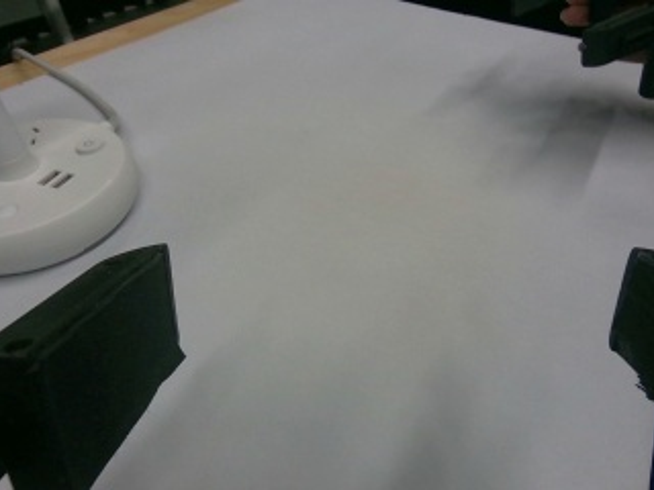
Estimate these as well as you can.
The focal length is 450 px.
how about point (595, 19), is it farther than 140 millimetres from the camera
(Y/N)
Y
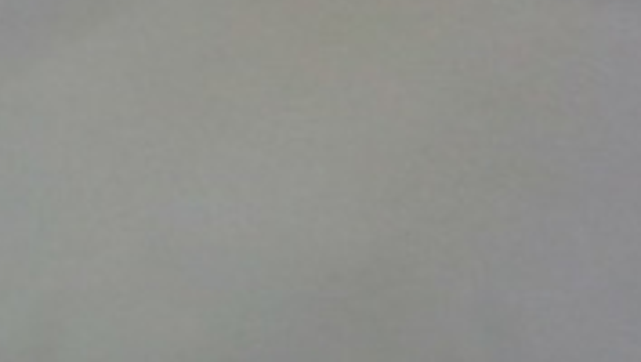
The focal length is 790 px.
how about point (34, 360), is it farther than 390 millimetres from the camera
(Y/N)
N
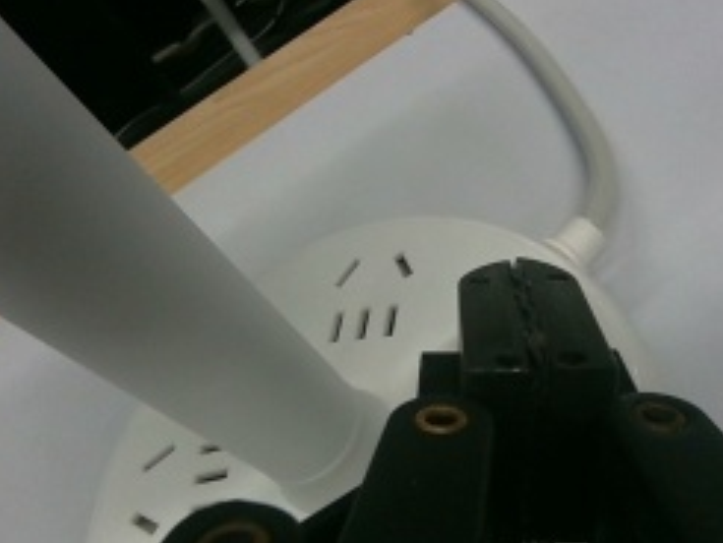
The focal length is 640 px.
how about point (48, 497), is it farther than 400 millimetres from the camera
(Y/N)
N
